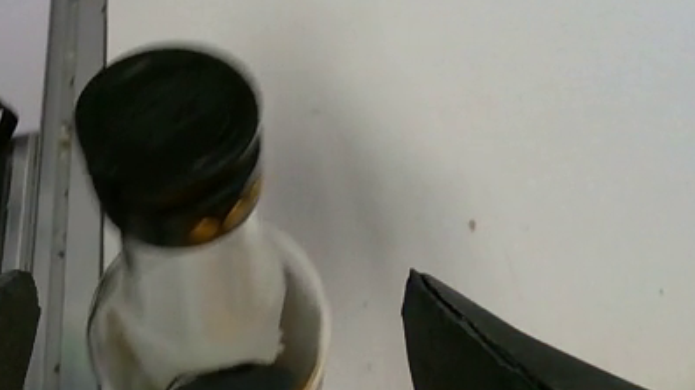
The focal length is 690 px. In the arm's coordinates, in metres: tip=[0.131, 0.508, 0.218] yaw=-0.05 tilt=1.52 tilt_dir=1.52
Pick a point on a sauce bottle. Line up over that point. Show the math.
Sauce bottle: at (198, 343)
Spot straight below the gripper: (218, 289)
Offset right in the image ≈ -0.005 m
Offset up in the image ≈ -0.007 m
Image right, in the arm's axes = (cos(yaw), sin(yaw)) = (cos(-0.05), sin(-0.05)) = (0.999, -0.050)
Image up, in the arm's axes = (-sin(yaw), cos(yaw)) = (0.050, 0.999)
Move = offset right * image right + offset up * image up = -0.005 * (0.999, -0.050) + (-0.007) * (0.050, 0.999) = (-0.005, -0.007) m
New position = tip + move = (0.131, 0.508) + (-0.005, -0.007) = (0.126, 0.501) m
Distance to move = sqrt((-0.005)^2 + (-0.007)^2) = 0.009 m
Lined up before the move (within 0.02 m)? 0.009 < 0.02, so yes
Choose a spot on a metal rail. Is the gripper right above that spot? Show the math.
Metal rail: at (74, 46)
Spot straight below the gripper: (218, 289)
Offset right in the image ≈ -0.126 m
Offset up in the image ≈ 0.312 m
Image right, in the arm's axes = (cos(yaw), sin(yaw)) = (cos(-0.05), sin(-0.05)) = (0.999, -0.050)
Image up, in the arm's axes = (-sin(yaw), cos(yaw)) = (0.050, 0.999)
Move = offset right * image right + offset up * image up = -0.126 * (0.999, -0.050) + 0.312 * (0.050, 0.999) = (-0.110, 0.318) m
New position = tip + move = (0.131, 0.508) + (-0.110, 0.318) = (0.021, 0.826) m
Distance to move = sqrt((-0.110)^2 + 0.318^2) = 0.336 m
Lined up (within 0.02 m)? 0.336 >= 0.02, so no
